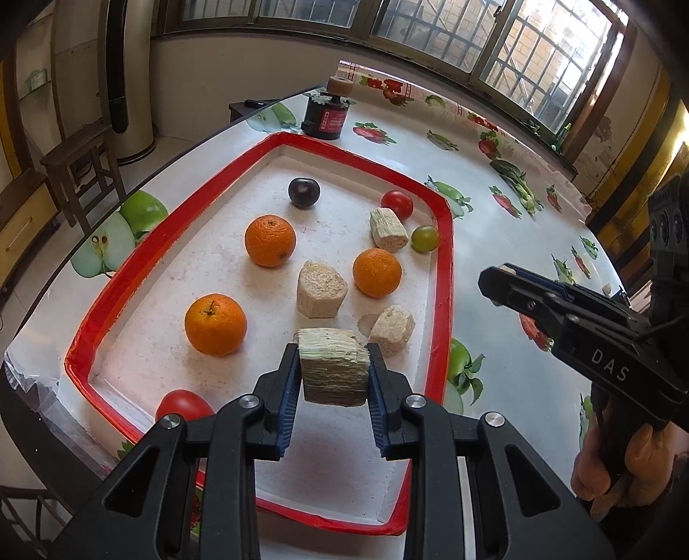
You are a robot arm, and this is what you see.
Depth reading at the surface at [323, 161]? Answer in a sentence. From the lens, the surface at [323, 161] is about 278 millimeters away.
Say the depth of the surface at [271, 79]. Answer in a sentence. The surface at [271, 79] appears at a camera distance of 1143 millimeters.
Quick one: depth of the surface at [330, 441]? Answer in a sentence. The photo places the surface at [330, 441] at a depth of 133 millimeters.
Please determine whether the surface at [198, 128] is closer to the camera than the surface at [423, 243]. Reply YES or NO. NO.
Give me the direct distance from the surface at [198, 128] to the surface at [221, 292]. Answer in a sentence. The surface at [198, 128] and the surface at [221, 292] sit about 1912 millimeters from each other.
